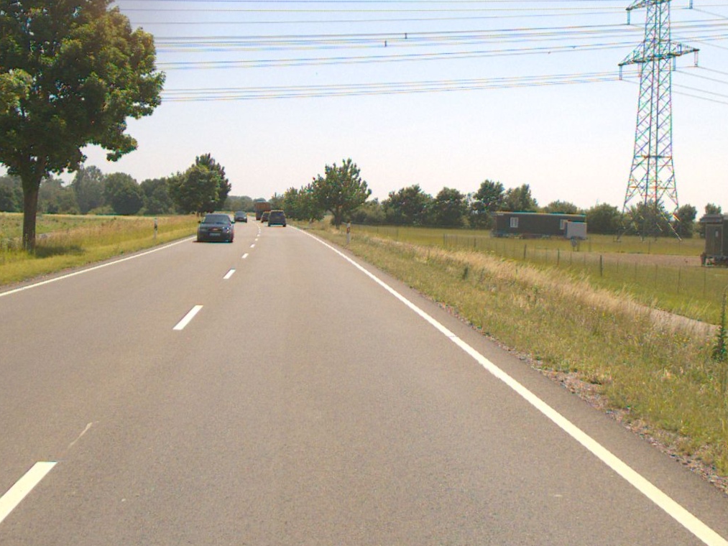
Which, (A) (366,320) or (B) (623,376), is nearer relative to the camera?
(B) (623,376)

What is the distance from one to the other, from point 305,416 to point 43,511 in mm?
3066

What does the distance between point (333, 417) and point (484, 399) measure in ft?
5.54

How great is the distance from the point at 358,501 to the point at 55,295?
588 inches

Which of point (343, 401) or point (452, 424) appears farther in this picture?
point (343, 401)

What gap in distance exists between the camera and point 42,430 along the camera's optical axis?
8000 millimetres

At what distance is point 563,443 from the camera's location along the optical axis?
8.01 metres

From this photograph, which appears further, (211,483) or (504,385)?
(504,385)

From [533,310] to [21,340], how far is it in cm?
926

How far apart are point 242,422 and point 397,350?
15.6 ft

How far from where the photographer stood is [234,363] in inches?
461

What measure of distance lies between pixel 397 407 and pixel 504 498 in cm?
305

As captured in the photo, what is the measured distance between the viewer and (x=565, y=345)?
45.4 ft

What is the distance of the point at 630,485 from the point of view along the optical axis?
22.3ft

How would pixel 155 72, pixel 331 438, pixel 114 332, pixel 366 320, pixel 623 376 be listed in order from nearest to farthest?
1. pixel 331 438
2. pixel 623 376
3. pixel 114 332
4. pixel 366 320
5. pixel 155 72

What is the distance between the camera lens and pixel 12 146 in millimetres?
38177

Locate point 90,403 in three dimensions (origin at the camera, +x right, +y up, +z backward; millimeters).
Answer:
(-2177, -986, -9218)

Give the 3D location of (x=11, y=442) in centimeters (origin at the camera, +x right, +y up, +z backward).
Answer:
(-232, -107, -764)

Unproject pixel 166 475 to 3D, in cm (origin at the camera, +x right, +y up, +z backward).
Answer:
(-116, -113, -683)

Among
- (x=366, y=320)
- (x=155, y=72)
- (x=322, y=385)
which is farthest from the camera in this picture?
(x=155, y=72)

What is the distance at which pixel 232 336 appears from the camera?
1420cm

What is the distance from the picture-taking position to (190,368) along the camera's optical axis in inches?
447

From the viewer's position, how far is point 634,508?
20.8ft
